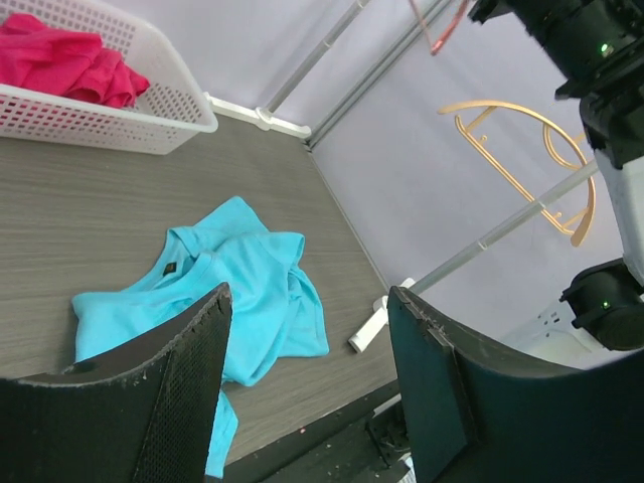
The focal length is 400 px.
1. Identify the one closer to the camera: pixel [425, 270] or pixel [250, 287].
pixel [250, 287]
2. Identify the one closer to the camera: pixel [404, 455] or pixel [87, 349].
pixel [87, 349]
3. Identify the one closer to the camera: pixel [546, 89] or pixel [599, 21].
pixel [599, 21]
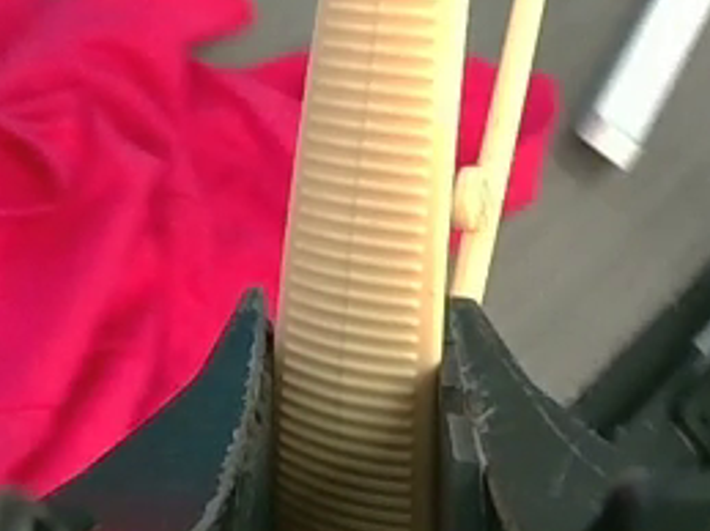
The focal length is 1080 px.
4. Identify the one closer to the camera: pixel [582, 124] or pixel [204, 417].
pixel [204, 417]
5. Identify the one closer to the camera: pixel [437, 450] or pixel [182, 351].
pixel [437, 450]
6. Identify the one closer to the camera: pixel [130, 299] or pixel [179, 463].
pixel [179, 463]
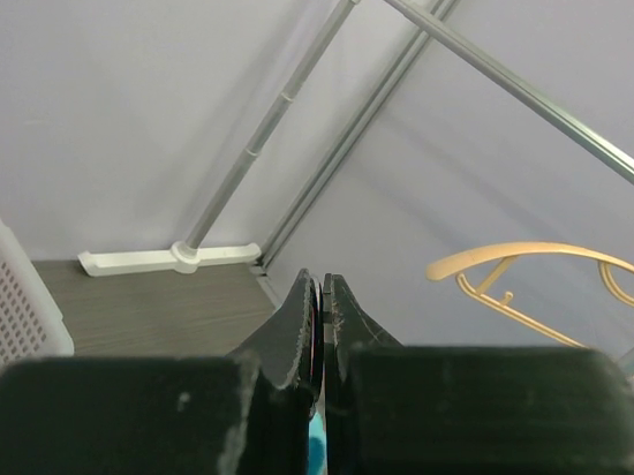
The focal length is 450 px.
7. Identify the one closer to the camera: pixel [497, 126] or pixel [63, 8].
pixel [63, 8]
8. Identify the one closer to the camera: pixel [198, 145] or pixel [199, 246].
pixel [198, 145]
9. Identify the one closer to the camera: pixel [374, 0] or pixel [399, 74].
pixel [374, 0]
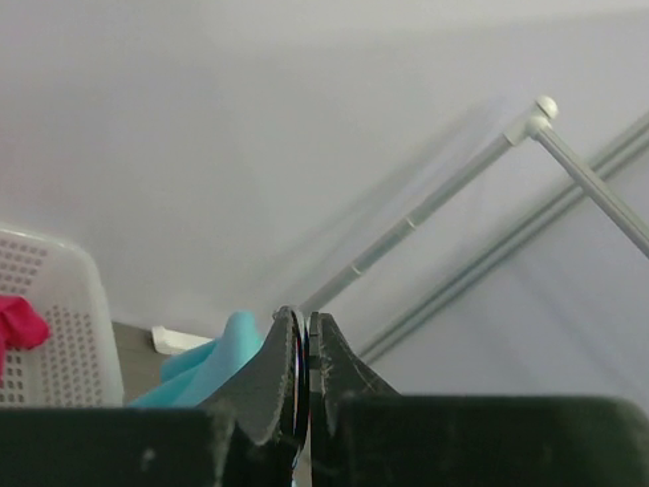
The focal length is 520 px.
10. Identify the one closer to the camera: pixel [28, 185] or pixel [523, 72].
pixel [28, 185]
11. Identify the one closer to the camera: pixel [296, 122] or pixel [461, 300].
pixel [296, 122]
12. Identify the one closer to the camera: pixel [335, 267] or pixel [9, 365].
pixel [9, 365]
